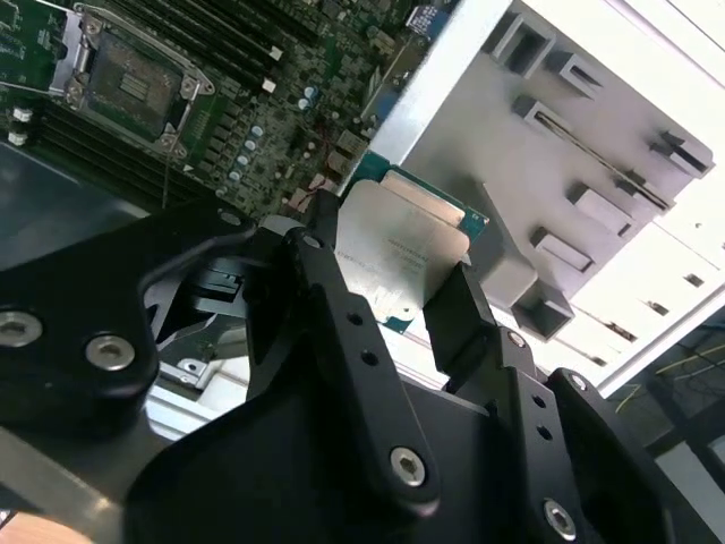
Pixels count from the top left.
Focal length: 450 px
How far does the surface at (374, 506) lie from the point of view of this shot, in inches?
Approx. 2.2 in

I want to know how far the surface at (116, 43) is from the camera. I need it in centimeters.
Approx. 31.1 cm

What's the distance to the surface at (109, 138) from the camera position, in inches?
Approx. 13.6 in

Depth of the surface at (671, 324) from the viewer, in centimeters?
Approx. 44.0 cm

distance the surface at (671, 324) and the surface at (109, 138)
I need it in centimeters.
Approx. 53.6 cm

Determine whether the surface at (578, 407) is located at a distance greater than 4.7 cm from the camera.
Yes

